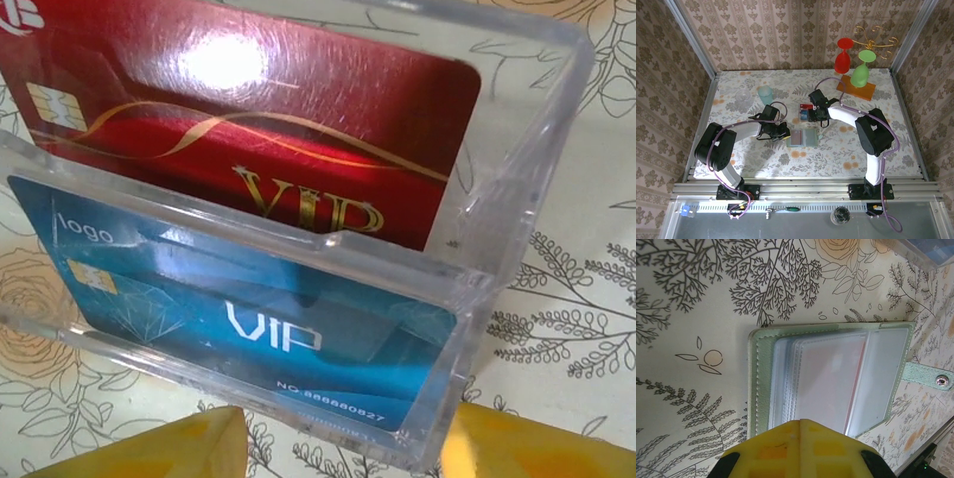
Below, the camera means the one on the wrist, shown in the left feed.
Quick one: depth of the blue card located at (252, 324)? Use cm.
About 9.3 centimetres from the camera.

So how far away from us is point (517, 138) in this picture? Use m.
0.108 metres from the camera.

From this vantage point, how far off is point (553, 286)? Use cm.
Its depth is about 11.3 centimetres.

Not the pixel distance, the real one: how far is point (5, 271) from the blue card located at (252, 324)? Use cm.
About 9.4 centimetres, straight-line.

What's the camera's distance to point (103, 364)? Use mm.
Roughly 135 millimetres.

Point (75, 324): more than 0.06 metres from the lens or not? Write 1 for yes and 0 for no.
1

